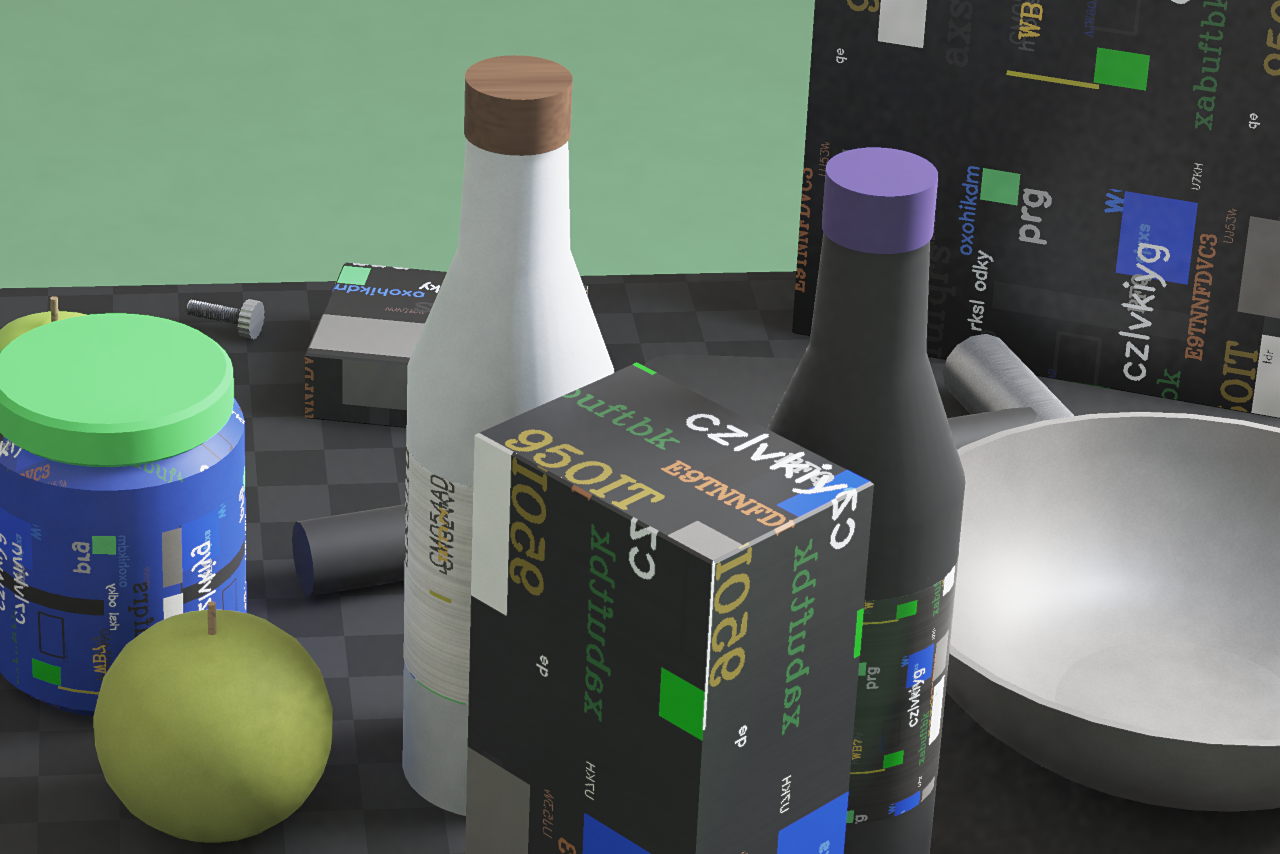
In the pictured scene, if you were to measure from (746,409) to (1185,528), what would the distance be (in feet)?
0.60

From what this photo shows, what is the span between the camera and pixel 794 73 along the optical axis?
371.3 centimetres

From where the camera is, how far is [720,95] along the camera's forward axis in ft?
12.01

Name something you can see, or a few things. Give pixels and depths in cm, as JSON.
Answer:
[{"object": "jar", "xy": [113, 494], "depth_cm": 113.5}]

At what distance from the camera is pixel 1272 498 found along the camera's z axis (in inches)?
49.44

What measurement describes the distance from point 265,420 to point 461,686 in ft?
0.83

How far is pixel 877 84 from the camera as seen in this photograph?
136.2 centimetres

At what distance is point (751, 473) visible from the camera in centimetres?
99.0

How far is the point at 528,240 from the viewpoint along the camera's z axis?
106.2 cm

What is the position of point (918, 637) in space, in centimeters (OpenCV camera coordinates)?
(7.7, 5.9, 105.4)

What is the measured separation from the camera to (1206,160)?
133.9 centimetres

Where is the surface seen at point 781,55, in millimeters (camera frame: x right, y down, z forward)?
(140, -368, 3749)

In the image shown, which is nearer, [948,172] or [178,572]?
[178,572]

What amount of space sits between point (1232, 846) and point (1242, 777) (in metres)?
0.05

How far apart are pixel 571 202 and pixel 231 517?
7.504ft

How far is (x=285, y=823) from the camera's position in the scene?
1.14 metres

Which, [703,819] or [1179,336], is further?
[1179,336]

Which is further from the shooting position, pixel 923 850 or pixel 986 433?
pixel 986 433
